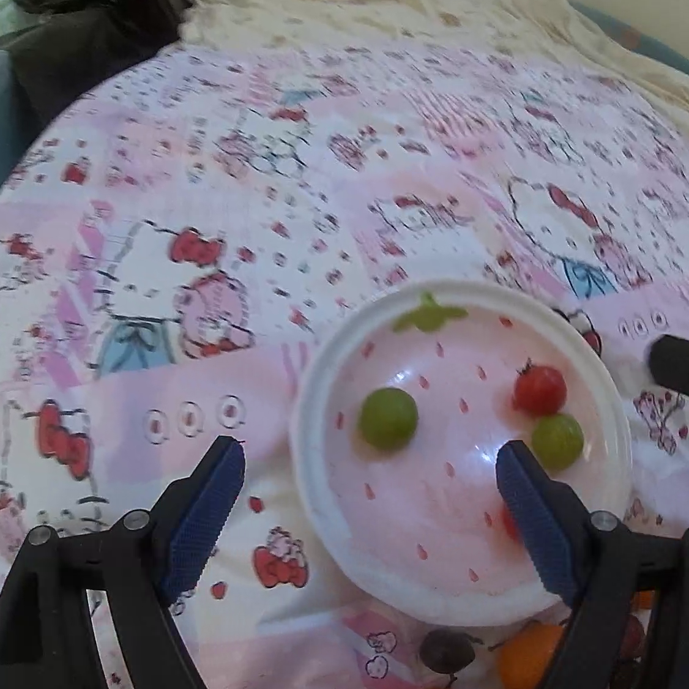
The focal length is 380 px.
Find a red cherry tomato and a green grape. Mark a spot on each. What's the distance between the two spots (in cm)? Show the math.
Red cherry tomato: pixel (541, 388), depth ≈ 20.1 cm
Green grape: pixel (388, 415), depth ≈ 18.3 cm
Gap in the image plane ≈ 9.1 cm
Depth gap = 20.1 − 18.3 = 1.8 cm
Total distance = √(gap in the image plane² + depth gap²) = √(9.1² + 1.8²) = 9.3 cm
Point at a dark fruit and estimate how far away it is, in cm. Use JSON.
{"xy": [446, 650], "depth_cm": 12.8}
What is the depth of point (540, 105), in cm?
41.9
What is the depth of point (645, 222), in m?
0.30
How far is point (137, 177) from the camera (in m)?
0.26
